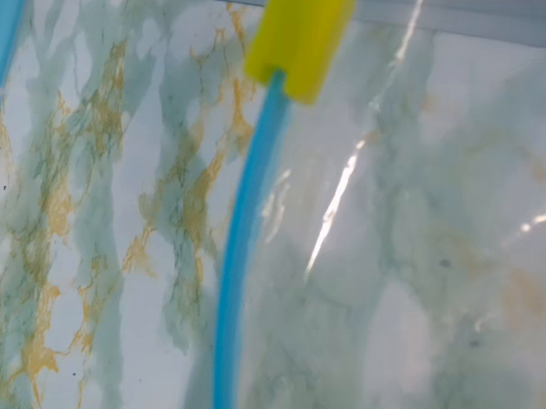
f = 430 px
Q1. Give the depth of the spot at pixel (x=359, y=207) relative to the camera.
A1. 169 mm

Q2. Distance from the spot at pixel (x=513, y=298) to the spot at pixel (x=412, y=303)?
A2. 29 mm

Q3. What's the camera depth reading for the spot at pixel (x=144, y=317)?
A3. 202 mm

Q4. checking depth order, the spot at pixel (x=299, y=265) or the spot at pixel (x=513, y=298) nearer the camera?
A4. The spot at pixel (x=513, y=298)

